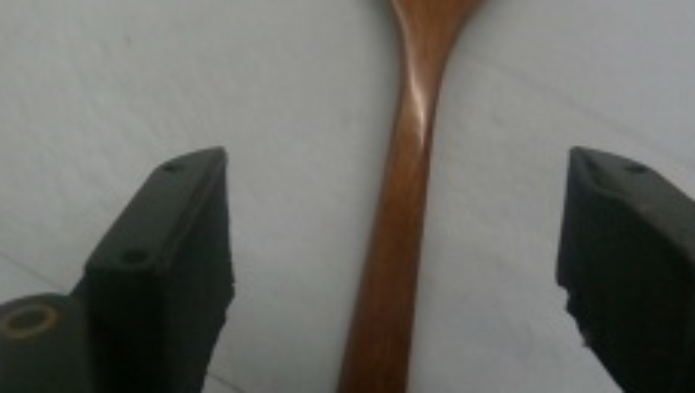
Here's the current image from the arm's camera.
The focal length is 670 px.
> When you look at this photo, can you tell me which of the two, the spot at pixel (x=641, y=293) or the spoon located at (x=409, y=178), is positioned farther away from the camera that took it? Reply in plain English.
Probably the spoon located at (x=409, y=178).
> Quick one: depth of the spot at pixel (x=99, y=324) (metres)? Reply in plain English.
0.07 metres or so.
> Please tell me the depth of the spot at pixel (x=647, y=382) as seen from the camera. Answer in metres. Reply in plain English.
The camera is 0.08 metres from the spot at pixel (x=647, y=382).
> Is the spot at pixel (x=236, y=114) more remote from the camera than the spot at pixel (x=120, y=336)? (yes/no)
Yes
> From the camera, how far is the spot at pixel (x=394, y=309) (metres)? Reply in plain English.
Around 0.14 metres.
